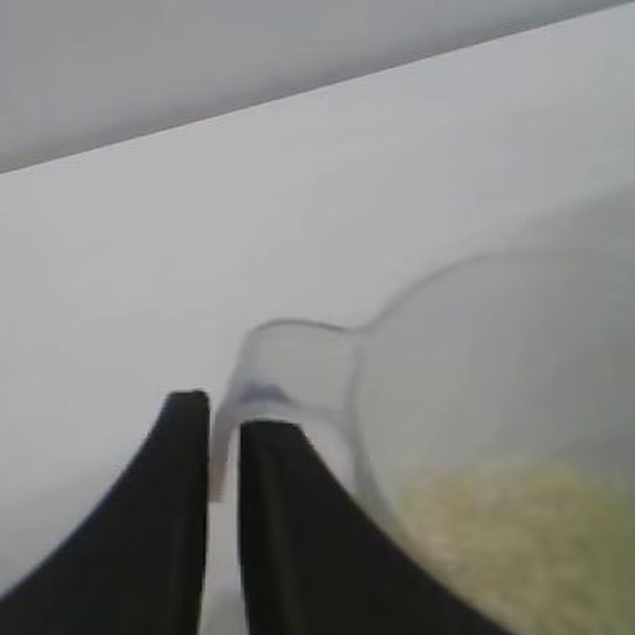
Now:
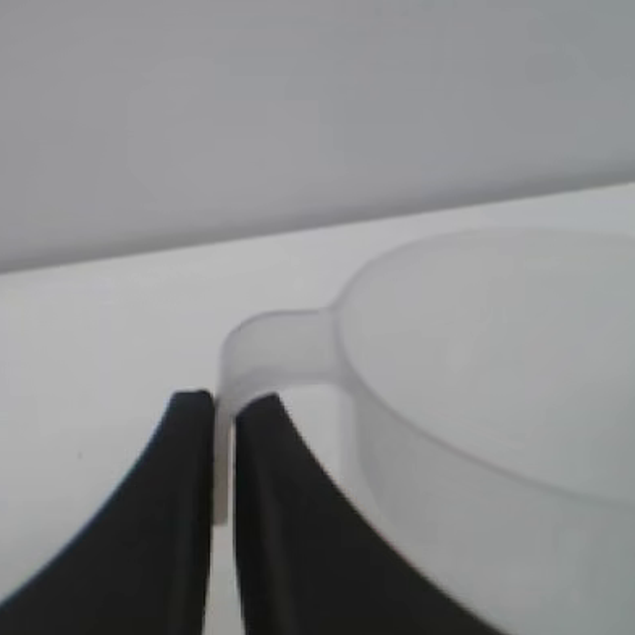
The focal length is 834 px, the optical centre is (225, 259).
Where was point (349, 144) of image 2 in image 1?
[145, 34]
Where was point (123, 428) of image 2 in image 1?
out of view
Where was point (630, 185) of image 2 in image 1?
[442, 55]
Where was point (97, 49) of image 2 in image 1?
out of view
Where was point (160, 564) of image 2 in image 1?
on the gripper
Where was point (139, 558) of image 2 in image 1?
on the gripper
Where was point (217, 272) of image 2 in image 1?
[11, 196]
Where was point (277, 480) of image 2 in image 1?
on the gripper
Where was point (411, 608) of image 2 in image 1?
on the gripper
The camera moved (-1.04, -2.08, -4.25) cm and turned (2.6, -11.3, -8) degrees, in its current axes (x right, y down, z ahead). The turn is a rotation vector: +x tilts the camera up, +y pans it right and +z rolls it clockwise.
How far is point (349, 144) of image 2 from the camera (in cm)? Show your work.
Same point in image 1: (145, 34)
Lens distortion: small
Without the rotation = (145, 34) rotated by (-2.6, 11.3, 8) degrees = (339, 76)
Shift in y = 76 − 144 = -68 px
Pixels from centre = 76 − 259 = -183 px
Depth = (focal length × move down − pixels from centre × move ahead) ÷ shift = (834 × (-2.08) − (-183) × (-4.25)) ÷ (-68) = (-1734.72 − 777.75) ÷ (-68) = -2512.47 ÷ (-68) = 36.9 cm
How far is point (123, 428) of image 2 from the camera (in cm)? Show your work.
Same point in image 1: out of view, so can't triangulate
Estimated depth ≈ 28.1 cm
